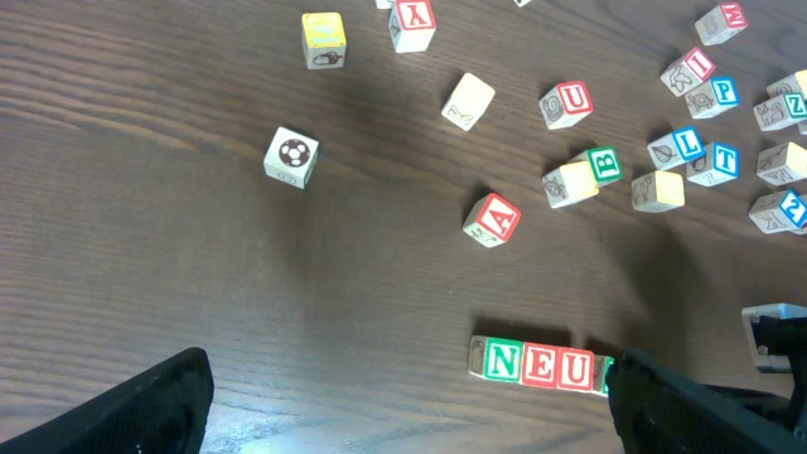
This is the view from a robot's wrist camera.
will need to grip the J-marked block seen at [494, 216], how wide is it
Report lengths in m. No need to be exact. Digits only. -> 0.04
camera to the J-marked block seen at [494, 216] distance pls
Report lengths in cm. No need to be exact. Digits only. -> 32
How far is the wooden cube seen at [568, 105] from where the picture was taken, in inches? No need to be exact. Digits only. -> 14
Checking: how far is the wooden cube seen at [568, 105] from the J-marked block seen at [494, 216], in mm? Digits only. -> 128
